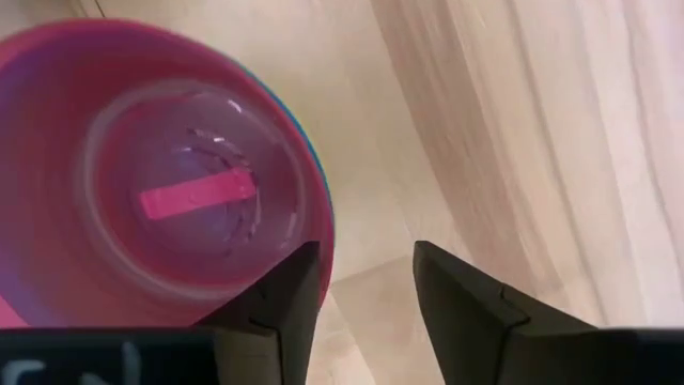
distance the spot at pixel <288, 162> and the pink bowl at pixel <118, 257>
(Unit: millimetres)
It comes to 83 millimetres.

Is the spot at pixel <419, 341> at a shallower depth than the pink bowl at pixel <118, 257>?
No

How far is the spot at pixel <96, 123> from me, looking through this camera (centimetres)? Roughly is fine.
Roughly 13 centimetres from the viewpoint.

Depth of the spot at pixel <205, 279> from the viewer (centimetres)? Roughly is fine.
It's 15 centimetres away.

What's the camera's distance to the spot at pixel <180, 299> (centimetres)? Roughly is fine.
15 centimetres or so.

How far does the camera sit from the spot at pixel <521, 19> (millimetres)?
Close to 140 millimetres.

